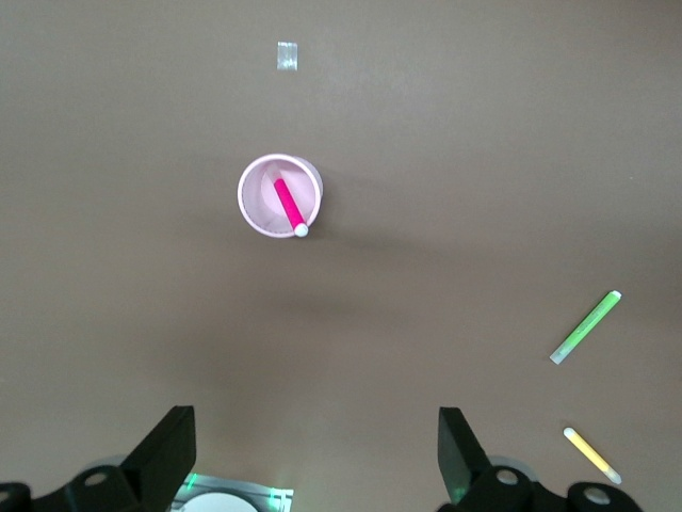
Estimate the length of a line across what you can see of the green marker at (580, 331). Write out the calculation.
Physical size ~ 13.1 cm
Endpoints: (553, 361), (618, 291)
Size in the image = sqrt((618 - 553)**2 + (361 - 291)**2) = 96 px
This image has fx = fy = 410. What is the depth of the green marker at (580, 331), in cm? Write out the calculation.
Distance = focal length * physical size / size in the image = 410 * 13.1 / 96 = 55.9 cm
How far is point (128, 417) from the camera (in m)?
0.647
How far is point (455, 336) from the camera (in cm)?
59.9
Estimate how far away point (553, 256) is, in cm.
56.3
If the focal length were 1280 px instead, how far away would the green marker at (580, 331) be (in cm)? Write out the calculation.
Distance = focal length * physical size / size in the image = 1280 * 13.1 / 96 = 174.7 cm
